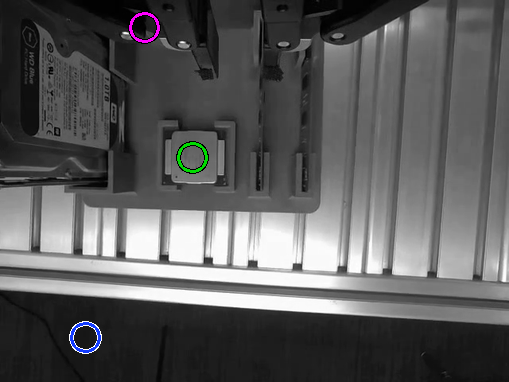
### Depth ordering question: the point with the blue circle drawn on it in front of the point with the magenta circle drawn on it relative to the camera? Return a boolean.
false

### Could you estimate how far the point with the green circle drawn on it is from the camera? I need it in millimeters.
255 mm

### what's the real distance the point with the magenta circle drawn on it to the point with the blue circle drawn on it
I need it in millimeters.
1382 mm

